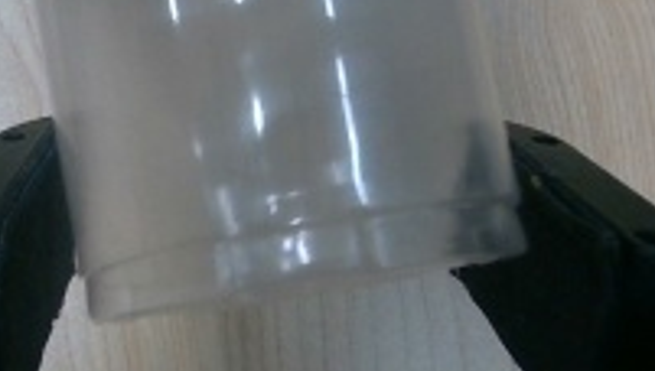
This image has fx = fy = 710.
Which one is more in the foreground, the point at (320,40) or the point at (542,138)?
Answer:
the point at (320,40)
Determine whether the point at (1,24) is positioned farther from the camera than the point at (405,222). Write 1 for yes and 0 for no.
Answer:
1
Quick check: how far is the point at (1,24) from the point at (441,14) (cm)? Roughly is fine.
Answer:
about 12 centimeters
Depth reading at the point at (441,14) (cm)? Roughly is fine.
Answer:
about 8 centimeters
How far from the point at (151,43) is the point at (405,222) (cm)? Roughly is fine.
Answer:
about 3 centimeters
